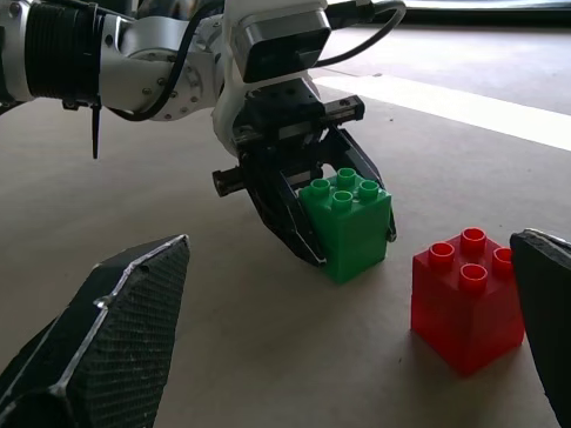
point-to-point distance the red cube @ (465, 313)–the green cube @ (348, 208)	0.07m
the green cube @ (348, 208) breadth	0.04m
